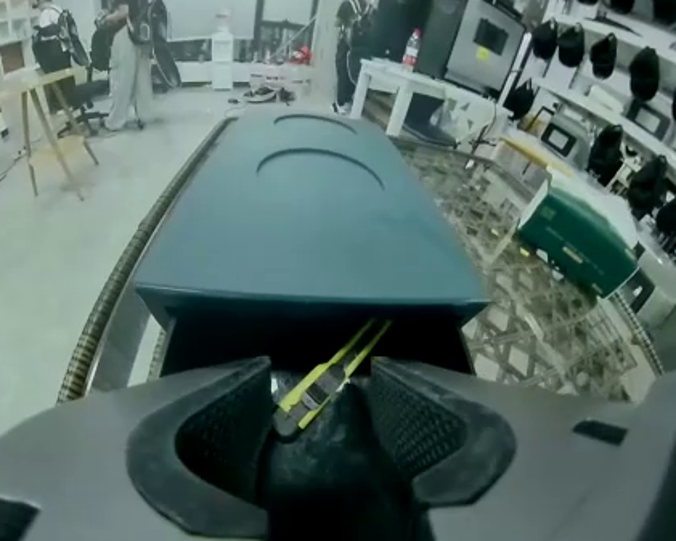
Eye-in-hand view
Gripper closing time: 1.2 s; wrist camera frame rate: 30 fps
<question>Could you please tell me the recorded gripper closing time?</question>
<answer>The recorded gripper closing time is 1.2 s.</answer>
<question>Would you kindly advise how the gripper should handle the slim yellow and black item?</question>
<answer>Grip it gently around its middle and keep it steady.</answer>
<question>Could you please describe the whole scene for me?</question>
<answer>A gripper is in the foreground, with a slim yellow and black item between its jaws, in front of a blue-green box with a dark open front. The box rests on a table with a patterned surface, and a green carton lies to its right. Behind it is a bright room with people in the background, a wooden stand on the left and shelves of dark items on the right.</answer>
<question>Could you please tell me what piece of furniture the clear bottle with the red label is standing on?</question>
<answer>A white table</answer>
<question>Of pixel (443, 166) and the teal box near (301, 214), which sits deeper in the scene? Tell me briefly.</question>
<answer>I'd go with pixel (443, 166).</answer>
<question>distance camera pixel (307, 90)
Tell me briefly.</question>
<answer>About 301.8 cm from the camera.</answer>
<question>Tell me which of pixel (214, 122) and pixel (500, 339) sits nearer to the lens. Tell me briefly.</question>
<answer>That's pixel (500, 339).</answer>
<question>Where along the depth axis is pixel (305, 156), counting from the camera? Tell me briefly.</question>
<answer>Somewhere near 13.4 cm.</answer>
